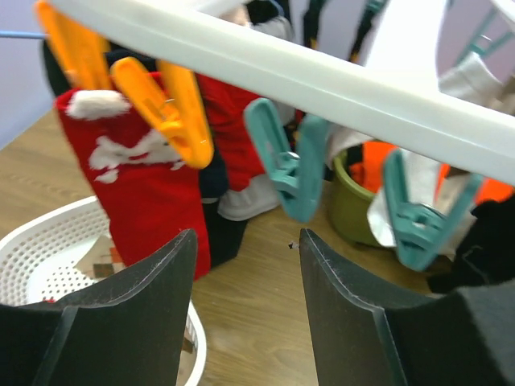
Operator: Sideways adjustment for the olive-green container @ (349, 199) in metres?
Robot: Approximately 0.142 metres right.
Operator: Which way is the orange clip @ (172, 117) from the gripper, left or right?
Robot: Left, no doubt.
Operator: How far to the side of the end effector does the teal clip @ (290, 177) lie in metres?
Robot: Roughly 0.020 metres right.
Operator: Please report the distance between the lens and the teal clip @ (290, 177). Give it in metres.
Robot: Estimated at 0.137 metres.
